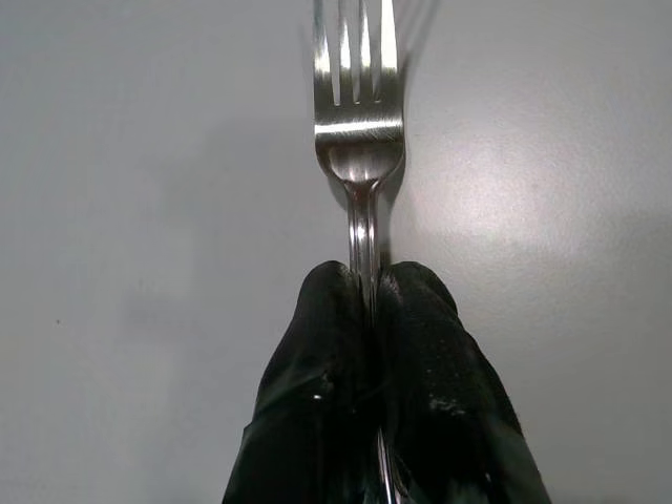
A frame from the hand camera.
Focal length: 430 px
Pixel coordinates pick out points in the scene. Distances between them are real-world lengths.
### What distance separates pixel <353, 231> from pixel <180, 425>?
The segment joining pixel <353, 231> and pixel <180, 425> has a length of 2.8 in.

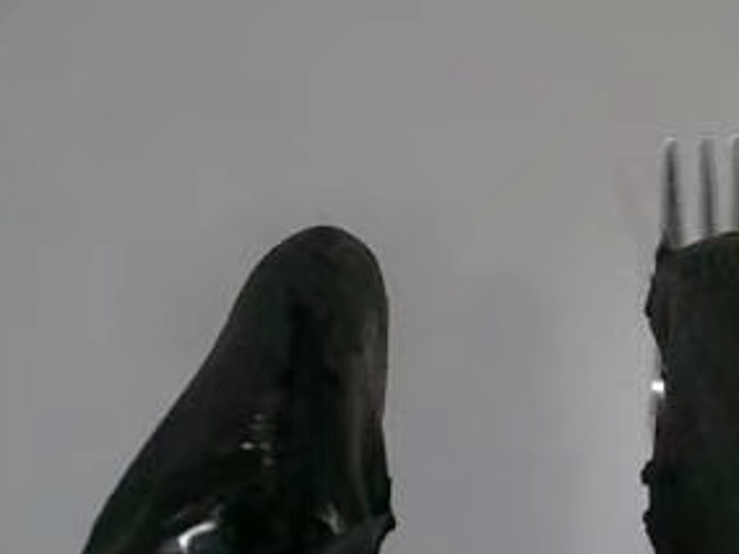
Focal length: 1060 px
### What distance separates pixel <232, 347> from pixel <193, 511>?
The segment joining pixel <232, 347> and pixel <193, 511> has a length of 0.6 in.

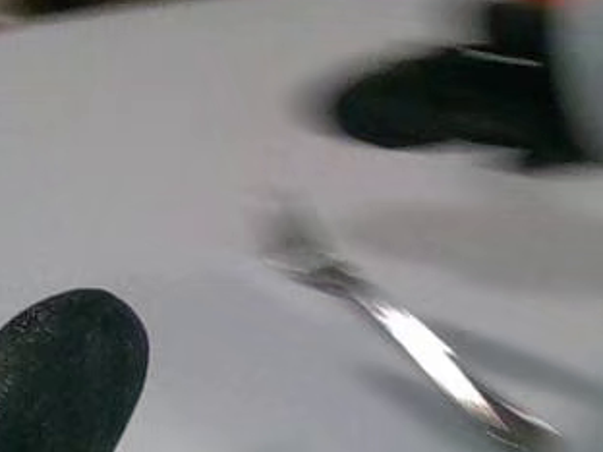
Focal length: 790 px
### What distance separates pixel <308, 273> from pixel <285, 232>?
The segment joining pixel <308, 273> and pixel <285, 232> has a length of 1.5 in.

